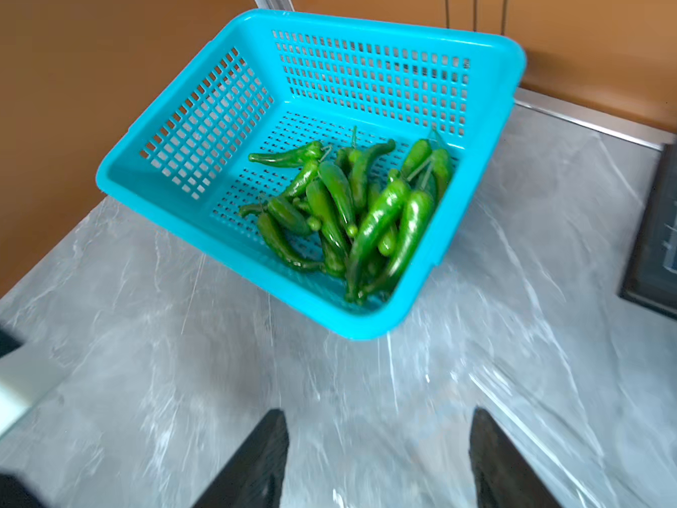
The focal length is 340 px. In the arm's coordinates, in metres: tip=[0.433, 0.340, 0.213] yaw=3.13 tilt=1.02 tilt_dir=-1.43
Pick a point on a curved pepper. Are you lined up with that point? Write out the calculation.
Curved pepper: pixel (291, 158)
Where the gripper would land if lowered straight down: (438, 444)
Offset right in the picture ≈ -0.148 m
Offset up in the picture ≈ 0.273 m
Picture right, in the arm's axes = (cos(yaw), sin(yaw)) = (cos(3.13), sin(3.13)) = (-1.000, 0.012)
Picture up, in the arm's axes = (-sin(yaw), cos(yaw)) = (-0.012, -1.000)
Move = offset right × picture right + offset up × picture up = -0.148 × (-1.000, 0.012) + 0.273 × (-0.012, -1.000) = (0.145, -0.275) m
Target = tip + move = (0.433, 0.340) + (0.145, -0.275) = (0.578, 0.065) m
Distance to move = √(0.145² + (-0.275)²) = 0.311 m
Lined up (within 0.02 m)? 0.311 ≥ 0.02, so no
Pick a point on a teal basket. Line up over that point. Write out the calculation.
Teal basket: pixel (291, 79)
Where the gripper would land if lowered straight down: (438, 444)
Offset right in the picture ≈ -0.158 m
Offset up in the picture ≈ 0.391 m
Picture right, in the arm's axes = (cos(yaw), sin(yaw)) = (cos(3.13), sin(3.13)) = (-1.000, 0.012)
Picture up, in the arm's axes = (-sin(yaw), cos(yaw)) = (-0.012, -1.000)
Move = offset right × picture right + offset up × picture up = -0.158 × (-1.000, 0.012) + 0.391 × (-0.012, -1.000) = (0.153, -0.393) m
Target = tip + move = (0.433, 0.340) + (0.153, -0.393) = (0.586, -0.053) m
Distance to move = √(0.153² + (-0.393)²) = 0.422 m
Lined up before the move (within 0.02 m)? 0.422 ≥ 0.02, so no
